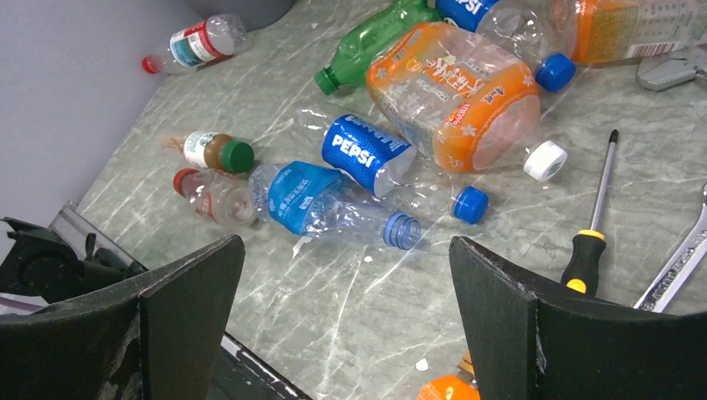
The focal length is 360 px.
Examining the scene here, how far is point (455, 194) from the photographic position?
311 millimetres

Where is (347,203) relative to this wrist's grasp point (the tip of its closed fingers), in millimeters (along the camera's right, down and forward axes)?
(-7, -13, 202)

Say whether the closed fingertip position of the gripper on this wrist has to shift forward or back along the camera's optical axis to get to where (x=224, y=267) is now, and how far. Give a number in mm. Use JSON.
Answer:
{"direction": "back", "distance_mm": 19}

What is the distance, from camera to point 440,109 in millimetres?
311

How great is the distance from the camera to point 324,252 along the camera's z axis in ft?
1.24

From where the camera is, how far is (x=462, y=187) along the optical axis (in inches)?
13.46

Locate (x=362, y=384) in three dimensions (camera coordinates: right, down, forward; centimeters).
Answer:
(0.2, 15.8, 30.5)

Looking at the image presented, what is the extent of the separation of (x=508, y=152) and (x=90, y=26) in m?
0.71

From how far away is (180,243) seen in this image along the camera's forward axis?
482 mm

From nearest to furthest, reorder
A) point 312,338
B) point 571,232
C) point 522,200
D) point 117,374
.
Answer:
point 117,374 < point 571,232 < point 522,200 < point 312,338

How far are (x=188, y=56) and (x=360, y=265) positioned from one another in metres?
0.51

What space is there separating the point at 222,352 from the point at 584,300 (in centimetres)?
38.4

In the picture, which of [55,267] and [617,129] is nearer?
[617,129]

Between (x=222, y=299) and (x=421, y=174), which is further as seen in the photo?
(x=421, y=174)

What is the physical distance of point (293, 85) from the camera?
0.52 metres

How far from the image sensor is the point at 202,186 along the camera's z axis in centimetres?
44.5

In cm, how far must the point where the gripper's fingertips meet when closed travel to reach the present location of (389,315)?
19.4

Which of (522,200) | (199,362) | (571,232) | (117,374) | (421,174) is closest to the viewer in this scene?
(117,374)

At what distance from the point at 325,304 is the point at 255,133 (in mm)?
276

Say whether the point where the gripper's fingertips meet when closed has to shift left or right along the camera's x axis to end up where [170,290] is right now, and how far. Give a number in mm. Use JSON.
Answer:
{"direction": "left", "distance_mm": 43}

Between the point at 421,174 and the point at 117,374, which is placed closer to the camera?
the point at 117,374

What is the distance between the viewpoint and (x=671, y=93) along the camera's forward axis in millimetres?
297

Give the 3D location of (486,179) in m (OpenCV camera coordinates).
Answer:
(0.117, -0.017, 0.335)

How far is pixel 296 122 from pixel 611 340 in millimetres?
380

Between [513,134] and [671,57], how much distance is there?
0.492 ft

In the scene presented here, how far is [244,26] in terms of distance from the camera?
2.044 ft

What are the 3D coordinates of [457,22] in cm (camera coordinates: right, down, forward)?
(10.3, -18.7, 38.1)
